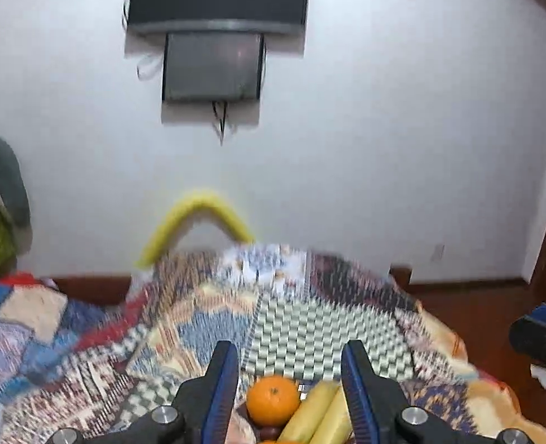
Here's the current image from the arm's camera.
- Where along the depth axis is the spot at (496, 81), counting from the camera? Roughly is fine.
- 1.5 meters
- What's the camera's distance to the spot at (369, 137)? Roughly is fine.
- 1.5 meters
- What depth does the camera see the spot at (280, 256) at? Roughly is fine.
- 0.8 meters
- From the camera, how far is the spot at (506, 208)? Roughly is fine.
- 1.7 meters
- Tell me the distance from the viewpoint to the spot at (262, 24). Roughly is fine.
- 1.2 meters
